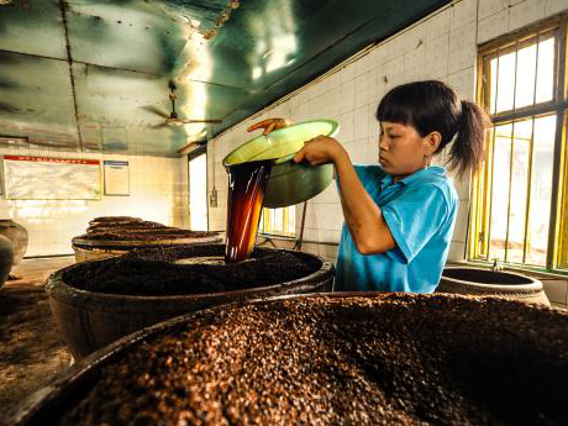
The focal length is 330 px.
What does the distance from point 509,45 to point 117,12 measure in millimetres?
3059

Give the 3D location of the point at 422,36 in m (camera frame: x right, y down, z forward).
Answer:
(1.18, -1.49, 3.02)

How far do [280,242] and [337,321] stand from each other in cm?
437

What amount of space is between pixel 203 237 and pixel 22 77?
142 inches

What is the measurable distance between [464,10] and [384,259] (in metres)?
2.51

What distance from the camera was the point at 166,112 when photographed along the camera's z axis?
590 centimetres

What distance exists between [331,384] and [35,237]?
10.1 m

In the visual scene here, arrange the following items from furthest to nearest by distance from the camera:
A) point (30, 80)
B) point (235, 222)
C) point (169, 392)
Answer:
point (30, 80), point (235, 222), point (169, 392)

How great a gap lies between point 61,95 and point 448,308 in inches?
233

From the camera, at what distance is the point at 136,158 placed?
961 cm

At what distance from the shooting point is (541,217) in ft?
8.93

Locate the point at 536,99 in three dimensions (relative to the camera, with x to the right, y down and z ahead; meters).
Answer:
(1.76, -0.78, 2.45)

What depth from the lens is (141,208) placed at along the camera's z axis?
9.63 m

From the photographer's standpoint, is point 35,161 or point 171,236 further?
point 35,161

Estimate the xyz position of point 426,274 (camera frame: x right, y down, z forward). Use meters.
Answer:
(0.52, 0.23, 1.22)

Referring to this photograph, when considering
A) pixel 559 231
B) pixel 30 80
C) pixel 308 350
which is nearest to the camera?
pixel 308 350

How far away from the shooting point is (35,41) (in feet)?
11.1

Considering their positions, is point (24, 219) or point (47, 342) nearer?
point (47, 342)

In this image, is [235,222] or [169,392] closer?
[169,392]

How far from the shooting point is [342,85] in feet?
13.0

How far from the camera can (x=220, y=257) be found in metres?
2.06

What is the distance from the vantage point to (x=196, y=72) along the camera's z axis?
13.7ft

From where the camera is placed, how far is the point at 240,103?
17.7 feet
